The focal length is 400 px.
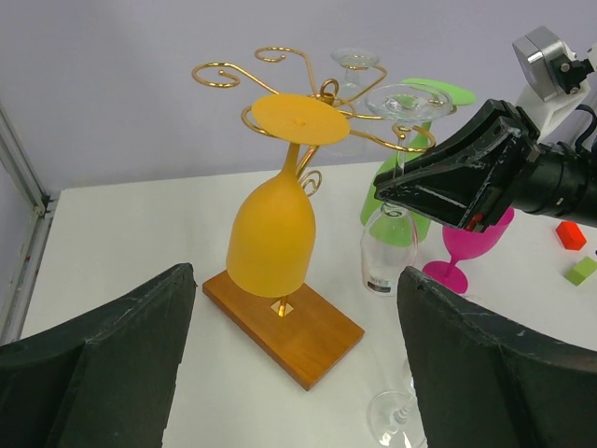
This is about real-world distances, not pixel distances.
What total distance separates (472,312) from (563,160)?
0.294 m

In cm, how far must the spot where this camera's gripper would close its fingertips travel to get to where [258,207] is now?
19.7

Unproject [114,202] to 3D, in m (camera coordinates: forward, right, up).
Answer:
(0.740, -0.342, 0.041)

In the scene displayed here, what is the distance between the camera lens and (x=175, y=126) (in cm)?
73.7

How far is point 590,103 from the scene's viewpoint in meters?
0.918

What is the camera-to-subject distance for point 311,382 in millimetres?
508

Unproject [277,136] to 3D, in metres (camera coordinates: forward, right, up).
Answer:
(0.284, -0.015, 0.061)

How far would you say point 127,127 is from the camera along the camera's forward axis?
717 millimetres

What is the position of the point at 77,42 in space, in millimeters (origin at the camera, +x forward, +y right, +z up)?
(602, -336, 276)

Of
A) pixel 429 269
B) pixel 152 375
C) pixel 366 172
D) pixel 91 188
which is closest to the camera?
pixel 152 375

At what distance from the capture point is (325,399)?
20.22 inches

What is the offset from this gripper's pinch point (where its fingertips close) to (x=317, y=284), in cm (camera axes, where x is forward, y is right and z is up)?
(49.0, 3.2, -7.6)

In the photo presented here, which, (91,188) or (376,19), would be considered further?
(91,188)

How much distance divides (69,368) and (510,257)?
76.4cm

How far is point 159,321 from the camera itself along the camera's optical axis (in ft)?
0.367

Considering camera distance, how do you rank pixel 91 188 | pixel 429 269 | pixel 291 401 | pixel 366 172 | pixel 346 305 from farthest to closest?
1. pixel 366 172
2. pixel 91 188
3. pixel 429 269
4. pixel 346 305
5. pixel 291 401

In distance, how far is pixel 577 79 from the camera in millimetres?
279

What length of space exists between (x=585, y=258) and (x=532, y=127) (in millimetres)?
501

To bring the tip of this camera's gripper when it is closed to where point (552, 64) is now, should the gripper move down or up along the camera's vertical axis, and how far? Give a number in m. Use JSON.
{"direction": "up", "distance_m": 0.130}

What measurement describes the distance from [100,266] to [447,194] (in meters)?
0.536

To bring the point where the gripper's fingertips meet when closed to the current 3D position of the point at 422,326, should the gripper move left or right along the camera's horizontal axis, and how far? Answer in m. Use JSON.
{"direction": "right", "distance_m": 0.039}

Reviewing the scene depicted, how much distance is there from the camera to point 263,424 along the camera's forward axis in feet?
1.596

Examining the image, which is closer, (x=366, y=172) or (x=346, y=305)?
(x=346, y=305)

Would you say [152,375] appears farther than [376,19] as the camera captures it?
No

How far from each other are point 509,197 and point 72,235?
2.151 ft

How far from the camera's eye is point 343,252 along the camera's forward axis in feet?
2.266

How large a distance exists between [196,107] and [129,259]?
291 millimetres
